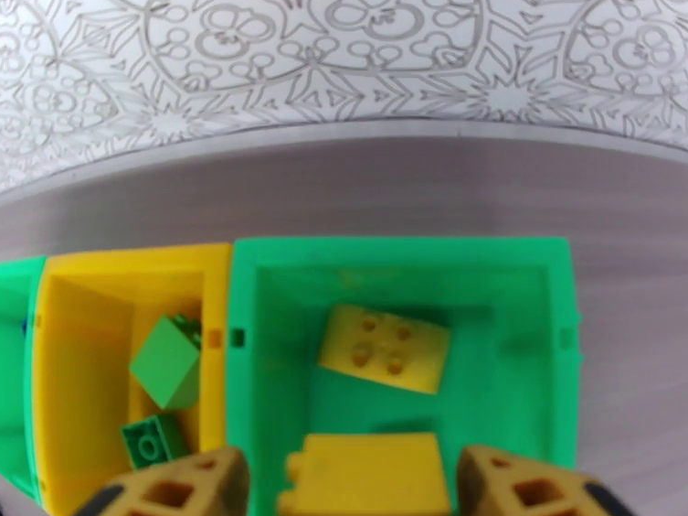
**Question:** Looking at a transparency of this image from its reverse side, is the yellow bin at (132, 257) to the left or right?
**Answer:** Right

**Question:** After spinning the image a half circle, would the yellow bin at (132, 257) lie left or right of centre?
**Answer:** Right

